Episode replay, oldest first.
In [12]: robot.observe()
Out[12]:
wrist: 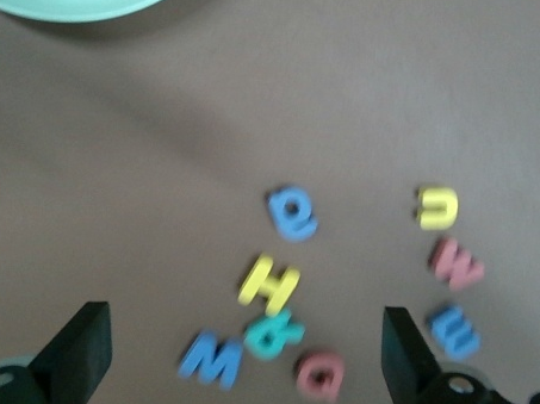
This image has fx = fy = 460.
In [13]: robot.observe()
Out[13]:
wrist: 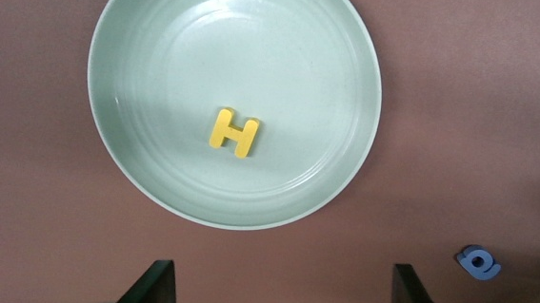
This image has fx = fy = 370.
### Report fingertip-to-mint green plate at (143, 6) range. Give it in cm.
around 20.0cm

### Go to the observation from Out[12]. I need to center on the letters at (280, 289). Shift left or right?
right

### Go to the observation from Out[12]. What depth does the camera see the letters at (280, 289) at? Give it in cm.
around 29.7cm

